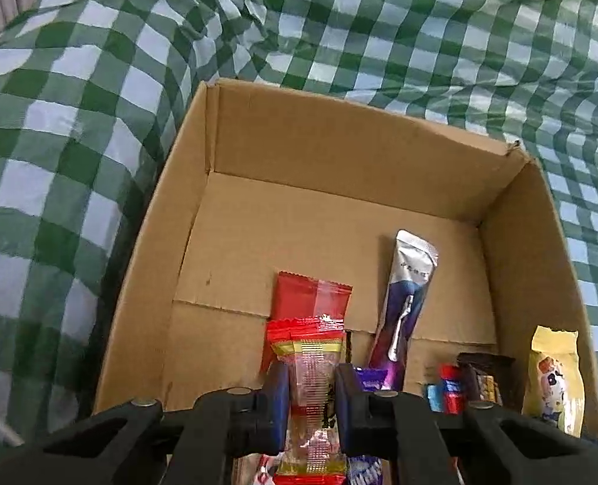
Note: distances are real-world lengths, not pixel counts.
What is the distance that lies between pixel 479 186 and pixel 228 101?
223 millimetres

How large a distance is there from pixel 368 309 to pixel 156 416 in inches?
10.39

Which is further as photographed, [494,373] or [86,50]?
[494,373]

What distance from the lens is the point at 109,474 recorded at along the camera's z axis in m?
0.060

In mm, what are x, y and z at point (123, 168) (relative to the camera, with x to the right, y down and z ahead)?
(-112, -48, 261)

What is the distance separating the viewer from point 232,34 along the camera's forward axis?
45.2 centimetres

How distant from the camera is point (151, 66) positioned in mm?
306

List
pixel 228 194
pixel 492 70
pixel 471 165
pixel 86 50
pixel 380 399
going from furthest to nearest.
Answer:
pixel 492 70
pixel 228 194
pixel 471 165
pixel 86 50
pixel 380 399

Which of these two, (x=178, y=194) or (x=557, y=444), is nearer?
(x=557, y=444)

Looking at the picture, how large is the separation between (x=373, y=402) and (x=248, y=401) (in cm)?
3.0

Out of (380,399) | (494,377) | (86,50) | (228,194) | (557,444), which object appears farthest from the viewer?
(228,194)

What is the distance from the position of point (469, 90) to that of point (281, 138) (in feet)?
1.072

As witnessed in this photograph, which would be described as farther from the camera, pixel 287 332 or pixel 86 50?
pixel 86 50

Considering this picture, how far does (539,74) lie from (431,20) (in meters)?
0.171

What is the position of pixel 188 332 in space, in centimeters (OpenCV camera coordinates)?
(-7.8, 6.3, 29.8)

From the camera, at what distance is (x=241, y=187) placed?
0.378m

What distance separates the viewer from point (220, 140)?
1.146 ft

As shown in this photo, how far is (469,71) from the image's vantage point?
1.680 ft

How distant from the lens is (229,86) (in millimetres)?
308

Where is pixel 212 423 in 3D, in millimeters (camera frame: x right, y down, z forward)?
(-18, 36, 82)

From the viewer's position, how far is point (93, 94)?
25.4 centimetres

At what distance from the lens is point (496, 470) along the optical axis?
0.214ft

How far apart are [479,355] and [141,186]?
269 millimetres
